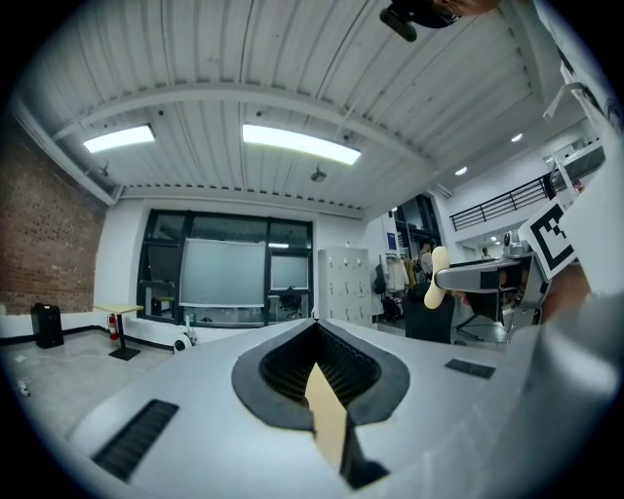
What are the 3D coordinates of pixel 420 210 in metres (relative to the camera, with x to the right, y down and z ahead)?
(4.343, -1.566, 5.154)

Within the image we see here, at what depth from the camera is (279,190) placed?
2.555 m

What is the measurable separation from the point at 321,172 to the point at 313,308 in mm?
2342

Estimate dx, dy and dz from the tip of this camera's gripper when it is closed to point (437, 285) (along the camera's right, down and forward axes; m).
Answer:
(0.146, -0.007, 0.040)

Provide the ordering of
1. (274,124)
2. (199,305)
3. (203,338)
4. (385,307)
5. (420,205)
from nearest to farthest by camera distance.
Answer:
1. (274,124)
2. (203,338)
3. (199,305)
4. (385,307)
5. (420,205)

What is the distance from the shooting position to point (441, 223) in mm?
5163

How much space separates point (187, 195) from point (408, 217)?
20.106 feet

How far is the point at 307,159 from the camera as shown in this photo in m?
1.851

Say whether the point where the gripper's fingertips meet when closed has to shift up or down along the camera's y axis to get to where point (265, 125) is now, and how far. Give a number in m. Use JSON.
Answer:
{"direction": "up", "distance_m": 1.100}

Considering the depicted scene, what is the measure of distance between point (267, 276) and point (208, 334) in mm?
1469

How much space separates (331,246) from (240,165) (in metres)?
2.142

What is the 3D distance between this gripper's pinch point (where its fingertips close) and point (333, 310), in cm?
231.4

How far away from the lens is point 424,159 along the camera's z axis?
1514mm

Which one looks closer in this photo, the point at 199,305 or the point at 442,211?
the point at 199,305

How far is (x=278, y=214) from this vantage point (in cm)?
291.2

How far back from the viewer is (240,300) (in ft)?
7.923

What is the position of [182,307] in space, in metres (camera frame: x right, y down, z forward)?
(-2.390, 1.080, 2.040)

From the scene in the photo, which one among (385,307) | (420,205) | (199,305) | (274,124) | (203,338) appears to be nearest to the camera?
(274,124)

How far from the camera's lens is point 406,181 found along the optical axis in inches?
87.29

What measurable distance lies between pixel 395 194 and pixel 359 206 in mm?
858

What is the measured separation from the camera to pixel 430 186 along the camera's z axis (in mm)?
1971

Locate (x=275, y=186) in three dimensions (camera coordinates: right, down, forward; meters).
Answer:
(-0.682, -1.084, 2.424)

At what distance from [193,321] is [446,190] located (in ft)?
32.819

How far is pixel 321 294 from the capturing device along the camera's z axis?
2.461 metres

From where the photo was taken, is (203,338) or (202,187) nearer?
(203,338)

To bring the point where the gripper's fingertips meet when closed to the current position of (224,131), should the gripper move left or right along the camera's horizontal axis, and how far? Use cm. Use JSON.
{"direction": "left", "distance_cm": 103.0}

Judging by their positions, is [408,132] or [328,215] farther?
[328,215]
